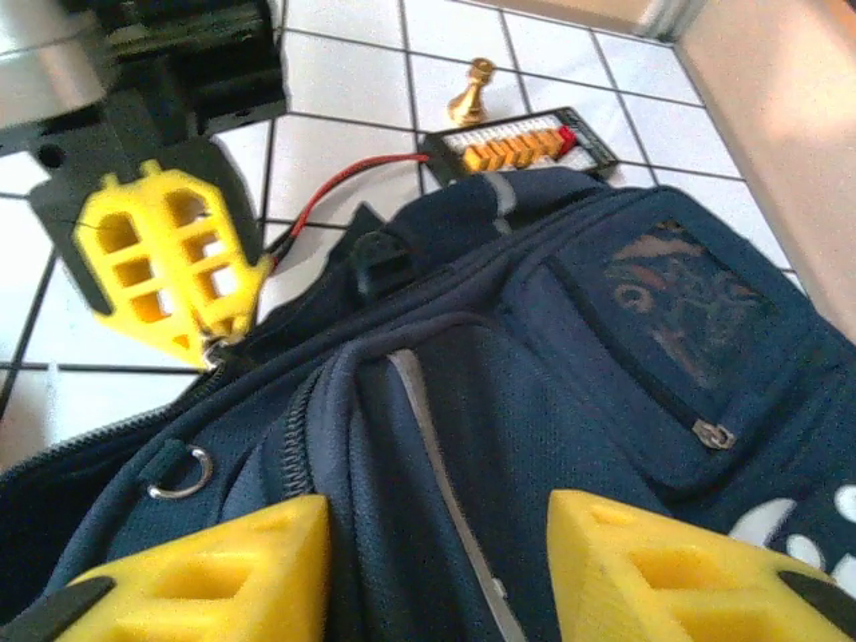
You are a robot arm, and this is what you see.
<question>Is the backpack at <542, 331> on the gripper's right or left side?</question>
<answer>right</answer>
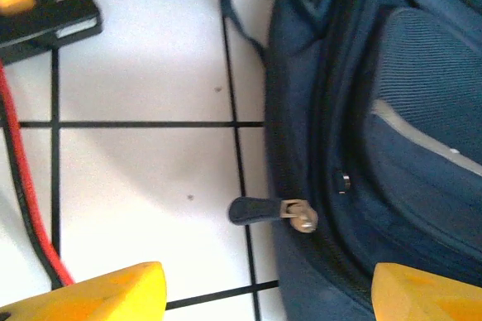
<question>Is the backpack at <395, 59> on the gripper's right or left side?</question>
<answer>right</answer>
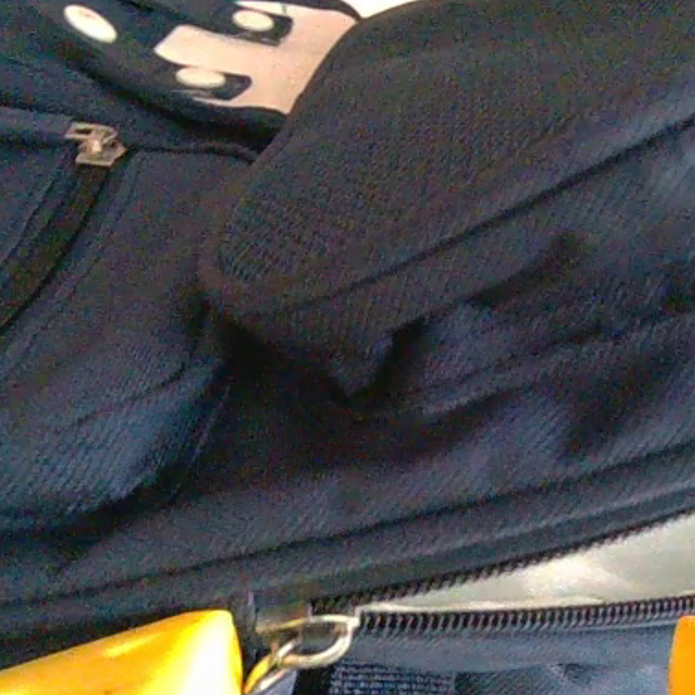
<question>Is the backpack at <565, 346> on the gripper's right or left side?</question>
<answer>right</answer>
